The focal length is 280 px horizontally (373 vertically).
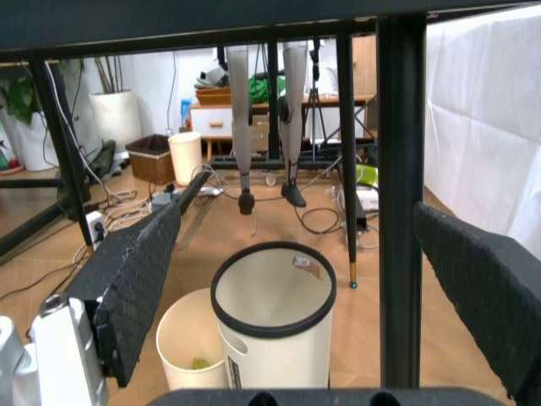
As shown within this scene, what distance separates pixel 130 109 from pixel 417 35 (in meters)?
2.719

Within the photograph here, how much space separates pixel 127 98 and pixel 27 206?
3.293 ft

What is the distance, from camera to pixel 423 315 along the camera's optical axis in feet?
3.389

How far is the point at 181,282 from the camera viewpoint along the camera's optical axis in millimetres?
1259

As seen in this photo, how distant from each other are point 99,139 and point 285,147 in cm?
202.6

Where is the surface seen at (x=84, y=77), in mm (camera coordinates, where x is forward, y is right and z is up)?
(2788, -1883, 985)

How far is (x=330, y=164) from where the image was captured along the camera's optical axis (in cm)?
204.4

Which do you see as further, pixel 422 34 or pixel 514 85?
pixel 514 85

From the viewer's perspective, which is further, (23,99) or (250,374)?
(23,99)

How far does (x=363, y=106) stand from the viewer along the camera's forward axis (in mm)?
2159

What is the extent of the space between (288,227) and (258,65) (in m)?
1.389

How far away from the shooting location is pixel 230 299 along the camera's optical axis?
552mm

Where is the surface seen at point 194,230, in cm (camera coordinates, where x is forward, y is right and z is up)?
(162.1, -43.3, -11.2)

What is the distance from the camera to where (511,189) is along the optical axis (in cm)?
104.1

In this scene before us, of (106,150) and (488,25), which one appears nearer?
(488,25)

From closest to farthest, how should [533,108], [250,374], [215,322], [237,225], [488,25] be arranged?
1. [250,374]
2. [215,322]
3. [533,108]
4. [488,25]
5. [237,225]

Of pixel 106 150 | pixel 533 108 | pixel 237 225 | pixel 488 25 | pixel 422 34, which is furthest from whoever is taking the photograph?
pixel 106 150

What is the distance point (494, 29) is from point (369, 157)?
0.978m

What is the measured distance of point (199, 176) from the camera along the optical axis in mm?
1819

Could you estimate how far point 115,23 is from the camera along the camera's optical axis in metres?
0.235

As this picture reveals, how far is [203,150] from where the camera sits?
2.558m

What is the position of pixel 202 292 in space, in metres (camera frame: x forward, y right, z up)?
(0.782, -0.187, -0.186)

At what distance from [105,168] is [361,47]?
2200 millimetres
